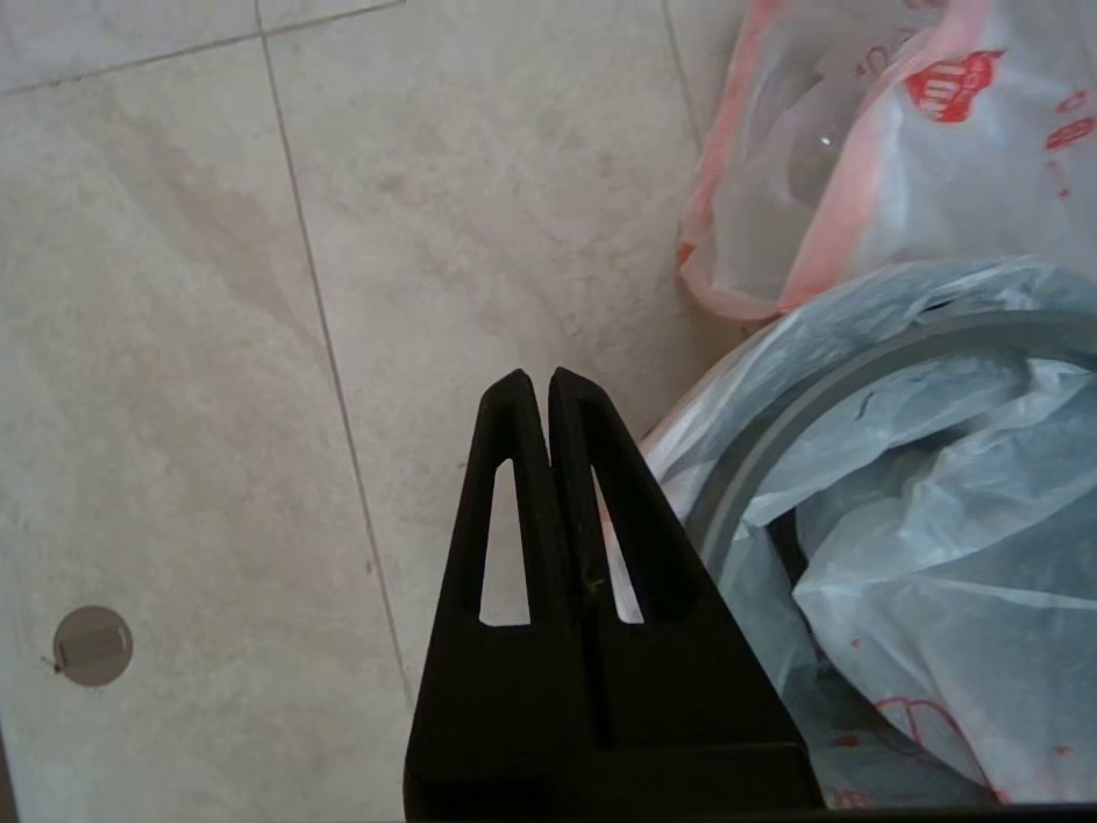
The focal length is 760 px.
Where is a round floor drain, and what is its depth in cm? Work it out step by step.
Pixel: (92, 645)
Edge pixels: (93, 605), (93, 687)
Size in pixels = 687 - 605 = 82 px
Real size ~ 6.2 cm
Distance = focal length * real size / size in pixels = 760 * 6.2 / 82 = 57.5 cm
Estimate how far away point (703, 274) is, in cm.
54.1
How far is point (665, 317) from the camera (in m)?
0.57
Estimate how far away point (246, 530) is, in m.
0.58
